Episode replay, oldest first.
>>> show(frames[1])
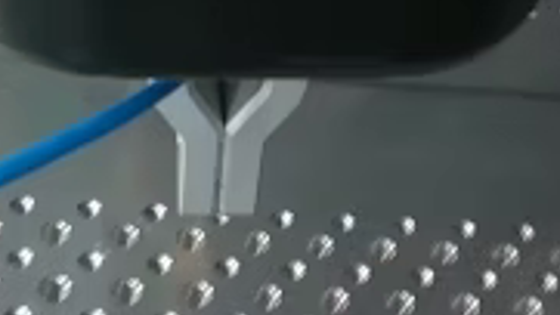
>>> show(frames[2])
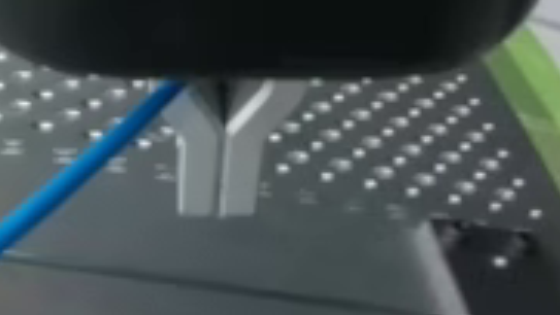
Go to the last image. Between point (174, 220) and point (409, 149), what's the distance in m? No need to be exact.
They're about 0.14m apart.
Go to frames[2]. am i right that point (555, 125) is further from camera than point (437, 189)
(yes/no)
Yes.
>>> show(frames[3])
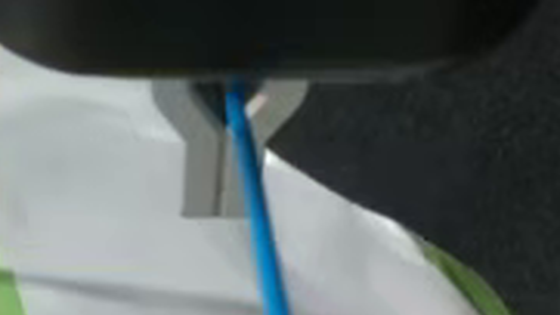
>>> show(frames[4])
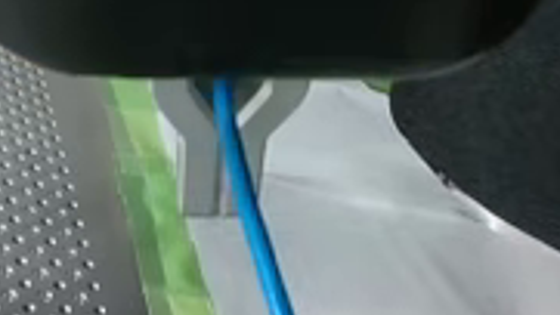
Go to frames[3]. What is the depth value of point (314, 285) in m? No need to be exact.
0.69m, roughly.
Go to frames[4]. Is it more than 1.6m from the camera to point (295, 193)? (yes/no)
No.
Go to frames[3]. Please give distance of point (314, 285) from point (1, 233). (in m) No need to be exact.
Close to 0.24m.
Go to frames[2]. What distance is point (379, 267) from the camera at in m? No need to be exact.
0.36m.
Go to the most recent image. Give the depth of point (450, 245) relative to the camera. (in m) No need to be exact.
Roughly 0.74m.
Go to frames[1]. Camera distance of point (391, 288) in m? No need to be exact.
Roughly 0.28m.
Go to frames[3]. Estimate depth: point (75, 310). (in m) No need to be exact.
I'd say 0.53m.
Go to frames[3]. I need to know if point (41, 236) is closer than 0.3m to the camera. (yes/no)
No.
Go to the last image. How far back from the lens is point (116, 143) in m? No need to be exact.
I'd estimate 0.67m.
